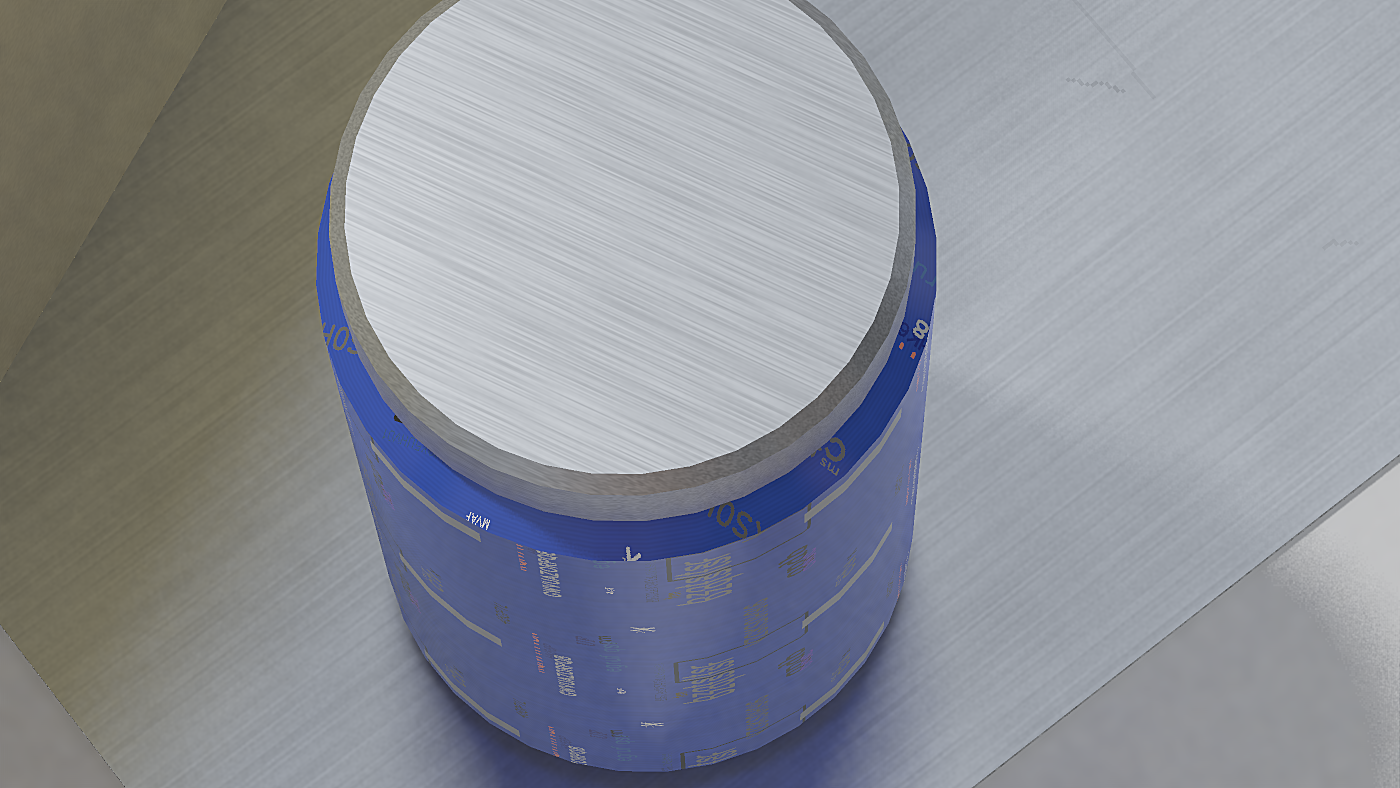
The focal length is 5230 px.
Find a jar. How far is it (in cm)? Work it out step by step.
Location: (633, 362)
Edge pixels: (337, 386), (926, 386)
Size in pixels = 926 - 337 = 589 px
True size ≈ 7.2 cm
Distance = focal length * true size / size in pixels = 5230 * 7.2 / 589 = 63.9 cm
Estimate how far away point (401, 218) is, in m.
0.611
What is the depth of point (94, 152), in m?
0.741
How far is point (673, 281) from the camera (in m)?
0.609
